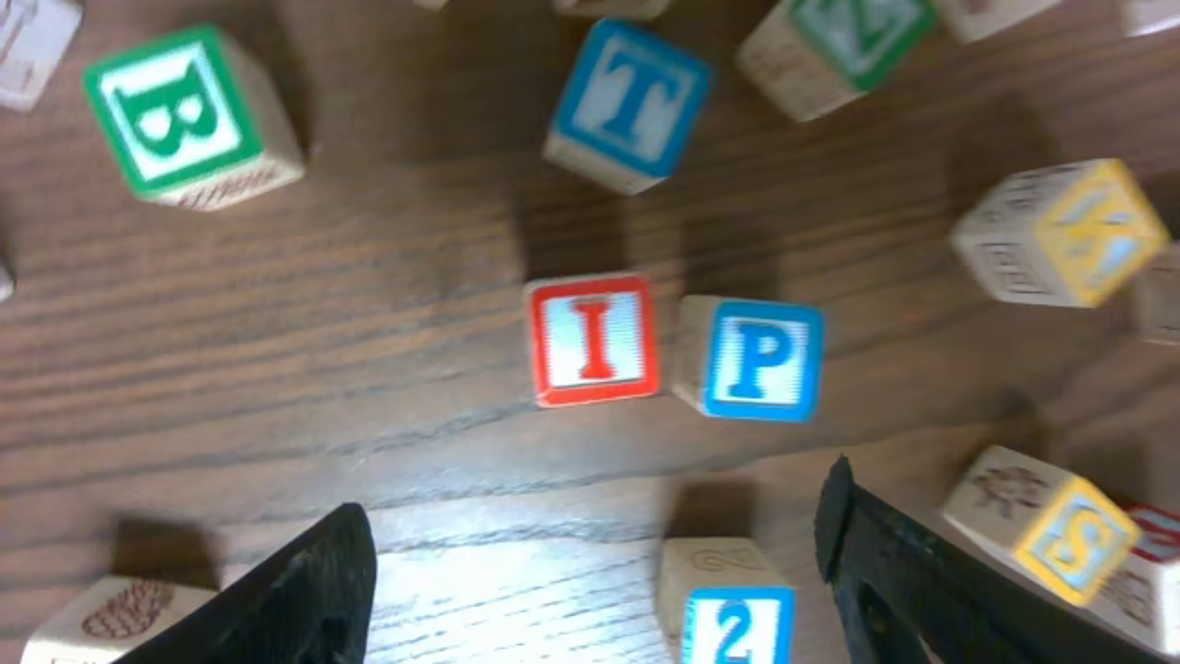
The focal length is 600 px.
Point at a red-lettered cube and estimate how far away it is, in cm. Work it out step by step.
Location: (592, 323)
Edges: (586, 275), (599, 400)
Size in pixels = √((599 − 586)² + (400 − 275)²) = 126 px
Actual size ≈ 3.1 cm
Depth = focal length × actual size ÷ size in pixels = 600 × 3.1 ÷ 126 = 14.8 cm
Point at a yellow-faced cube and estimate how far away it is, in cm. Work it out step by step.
Location: (1026, 508)
Edges: (1014, 564), (1071, 474)
Size in pixels = √((1071 − 1014)² + (564 − 474)²) = 107 px
Actual size ≈ 3.0 cm
Depth = focal length × actual size ÷ size in pixels = 600 × 3.0 ÷ 107 = 16.8 cm
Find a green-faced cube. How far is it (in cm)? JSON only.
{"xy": [825, 48], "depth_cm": 14.7}
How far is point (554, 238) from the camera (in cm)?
17.3
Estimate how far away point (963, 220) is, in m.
0.187
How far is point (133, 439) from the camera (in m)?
0.164
